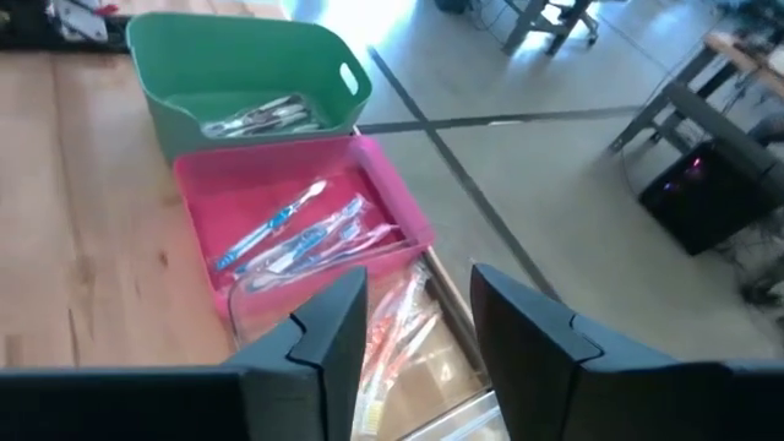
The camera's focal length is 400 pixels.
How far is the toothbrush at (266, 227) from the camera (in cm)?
50.9
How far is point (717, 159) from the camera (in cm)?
208.5
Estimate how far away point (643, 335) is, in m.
1.78
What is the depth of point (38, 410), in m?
0.03
